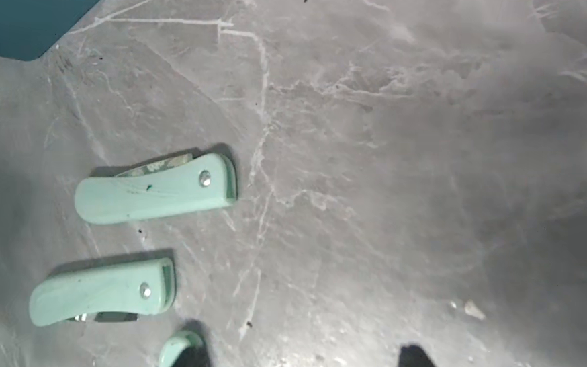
depth to pixel (174,146): 21.6 cm
measured depth of pixel (258,52): 19.3 cm
depth reading for pixel (301,58): 18.3 cm
pixel (271,315) camera range: 18.8 cm
straight-line distance pixel (41,288) to pixel (283,211): 14.8 cm
pixel (468,108) vs pixel (41,288) nearer: pixel (468,108)
